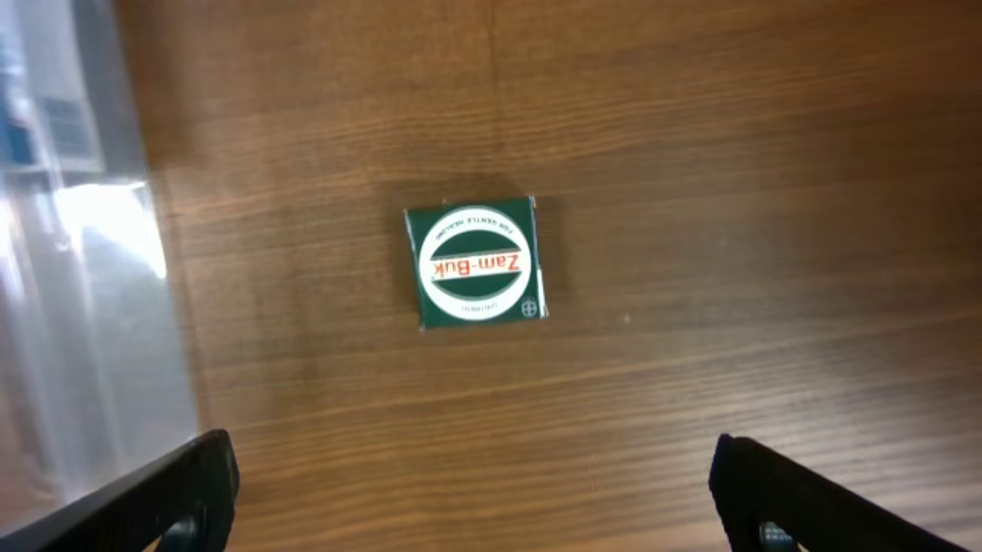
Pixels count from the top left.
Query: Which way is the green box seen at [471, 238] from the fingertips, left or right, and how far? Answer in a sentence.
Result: The off-center distance of the green box seen at [471, 238] from the gripper centerline is 0.3 inches left.
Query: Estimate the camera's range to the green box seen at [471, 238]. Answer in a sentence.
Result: The depth of the green box seen at [471, 238] is 9.8 inches.
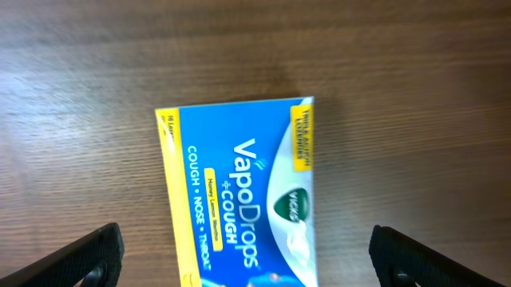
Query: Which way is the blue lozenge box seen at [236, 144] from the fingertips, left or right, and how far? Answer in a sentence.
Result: The off-center distance of the blue lozenge box seen at [236, 144] from the gripper centerline is 0.3 inches left.
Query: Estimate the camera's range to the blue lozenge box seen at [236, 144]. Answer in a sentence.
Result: The depth of the blue lozenge box seen at [236, 144] is 5.2 inches.
